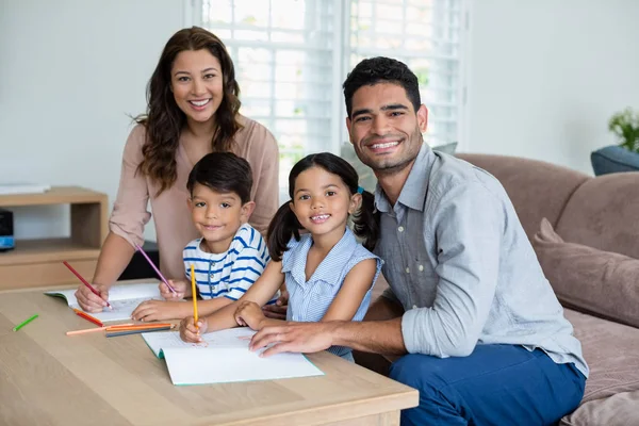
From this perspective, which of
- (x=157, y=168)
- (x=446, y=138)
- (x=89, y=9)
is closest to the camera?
(x=157, y=168)

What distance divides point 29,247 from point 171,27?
1.25m

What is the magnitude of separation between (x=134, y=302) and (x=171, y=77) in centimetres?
66

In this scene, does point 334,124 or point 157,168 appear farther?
point 334,124

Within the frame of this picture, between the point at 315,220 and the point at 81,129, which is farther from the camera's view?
the point at 81,129

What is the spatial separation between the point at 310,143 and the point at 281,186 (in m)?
0.28

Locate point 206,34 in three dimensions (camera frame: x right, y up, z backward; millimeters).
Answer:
(-310, 488, -2248)

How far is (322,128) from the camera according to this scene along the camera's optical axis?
14.4 ft

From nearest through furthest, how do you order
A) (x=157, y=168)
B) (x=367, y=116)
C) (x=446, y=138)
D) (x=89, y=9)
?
(x=367, y=116) < (x=157, y=168) < (x=89, y=9) < (x=446, y=138)

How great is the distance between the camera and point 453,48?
15.8 feet

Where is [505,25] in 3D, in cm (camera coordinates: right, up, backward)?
(113, 114, -498)

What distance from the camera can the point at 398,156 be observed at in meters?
1.76

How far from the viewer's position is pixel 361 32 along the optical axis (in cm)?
443

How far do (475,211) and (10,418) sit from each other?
0.91m

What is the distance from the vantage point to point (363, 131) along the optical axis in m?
1.77

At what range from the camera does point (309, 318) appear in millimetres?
1809

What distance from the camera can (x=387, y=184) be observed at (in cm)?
182

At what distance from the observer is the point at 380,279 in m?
2.98

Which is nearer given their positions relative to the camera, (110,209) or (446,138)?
(110,209)

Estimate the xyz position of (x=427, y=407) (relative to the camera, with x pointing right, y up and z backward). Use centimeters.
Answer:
(20, -37, -156)

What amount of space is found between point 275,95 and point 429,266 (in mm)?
2605

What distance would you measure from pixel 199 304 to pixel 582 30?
13.8ft

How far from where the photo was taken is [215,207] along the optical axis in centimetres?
201
